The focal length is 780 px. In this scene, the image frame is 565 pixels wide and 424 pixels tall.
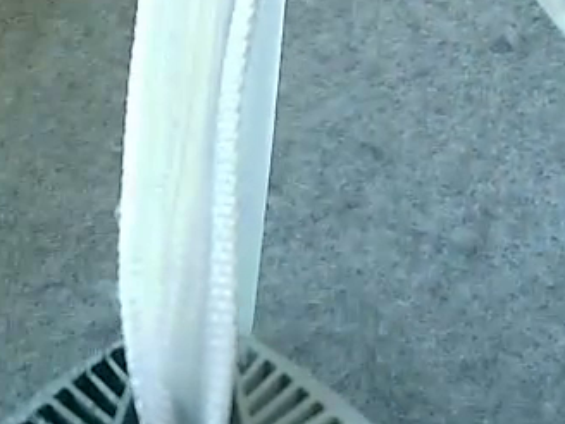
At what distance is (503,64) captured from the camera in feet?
1.131

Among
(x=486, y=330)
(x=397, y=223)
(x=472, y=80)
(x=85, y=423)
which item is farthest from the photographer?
(x=472, y=80)

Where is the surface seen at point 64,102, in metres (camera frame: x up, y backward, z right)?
(0.056, -0.386, -0.110)

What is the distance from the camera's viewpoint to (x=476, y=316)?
0.928 feet

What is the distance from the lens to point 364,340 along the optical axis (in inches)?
11.16

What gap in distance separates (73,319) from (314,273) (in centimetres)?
10.1

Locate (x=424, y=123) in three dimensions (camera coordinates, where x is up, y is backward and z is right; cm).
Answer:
(3.7, -33.5, 5.9)

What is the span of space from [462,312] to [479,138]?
0.078 meters

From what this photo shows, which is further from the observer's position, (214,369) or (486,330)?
(486,330)

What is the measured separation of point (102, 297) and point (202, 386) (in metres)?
0.220

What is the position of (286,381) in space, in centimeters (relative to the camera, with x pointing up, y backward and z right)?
(-2.4, -11.1, 0.1)

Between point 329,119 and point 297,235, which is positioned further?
point 329,119

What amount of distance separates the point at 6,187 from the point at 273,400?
289mm

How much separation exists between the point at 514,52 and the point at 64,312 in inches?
8.67

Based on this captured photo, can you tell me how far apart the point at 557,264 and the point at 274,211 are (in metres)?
0.107

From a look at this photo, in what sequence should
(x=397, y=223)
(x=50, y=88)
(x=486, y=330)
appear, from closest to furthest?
(x=486, y=330), (x=397, y=223), (x=50, y=88)

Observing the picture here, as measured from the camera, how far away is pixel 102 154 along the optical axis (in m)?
0.361

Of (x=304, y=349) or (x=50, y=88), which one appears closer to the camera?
(x=304, y=349)

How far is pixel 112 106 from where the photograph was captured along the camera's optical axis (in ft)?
1.245

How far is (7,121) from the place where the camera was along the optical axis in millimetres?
387

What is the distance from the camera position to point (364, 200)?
317mm

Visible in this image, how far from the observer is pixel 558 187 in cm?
30.5

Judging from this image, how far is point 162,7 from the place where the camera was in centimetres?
10.8
